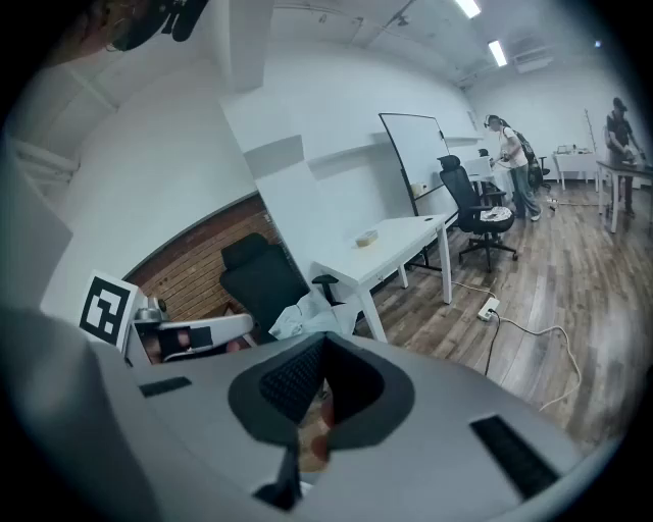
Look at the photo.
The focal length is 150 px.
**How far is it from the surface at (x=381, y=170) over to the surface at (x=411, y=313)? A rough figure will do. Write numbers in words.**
One thousand four hundred thirty-eight millimetres.

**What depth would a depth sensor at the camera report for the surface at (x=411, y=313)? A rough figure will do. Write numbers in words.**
One thousand one hundred sixty-six millimetres.

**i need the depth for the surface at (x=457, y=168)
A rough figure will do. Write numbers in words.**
One thousand two hundred seventeen millimetres.

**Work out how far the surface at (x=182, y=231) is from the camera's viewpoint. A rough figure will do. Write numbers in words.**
Eight hundred fifty-one millimetres.

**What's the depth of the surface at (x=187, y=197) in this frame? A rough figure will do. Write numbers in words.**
Eight hundred fifteen millimetres.

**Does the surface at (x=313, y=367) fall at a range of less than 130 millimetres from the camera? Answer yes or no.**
Yes.

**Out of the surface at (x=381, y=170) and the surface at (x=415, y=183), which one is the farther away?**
The surface at (x=381, y=170).

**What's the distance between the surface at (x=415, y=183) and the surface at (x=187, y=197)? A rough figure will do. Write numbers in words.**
One thousand eight hundred ninety-nine millimetres.

